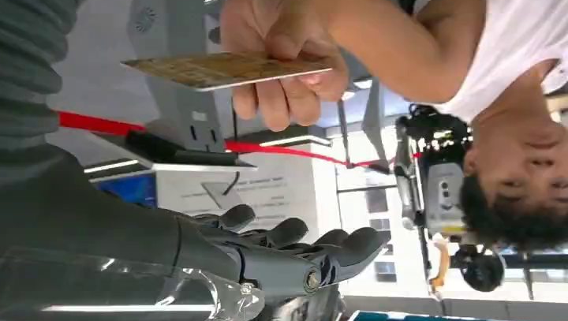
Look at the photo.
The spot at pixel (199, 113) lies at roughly 1.090 m from the camera.
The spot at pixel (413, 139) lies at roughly 1.755 m from the camera.
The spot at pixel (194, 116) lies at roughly 1.070 m from the camera.
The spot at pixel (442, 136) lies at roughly 1.640 m from the camera.
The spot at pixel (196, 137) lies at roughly 1.055 m from the camera.
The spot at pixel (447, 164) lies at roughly 1.574 m from the camera.
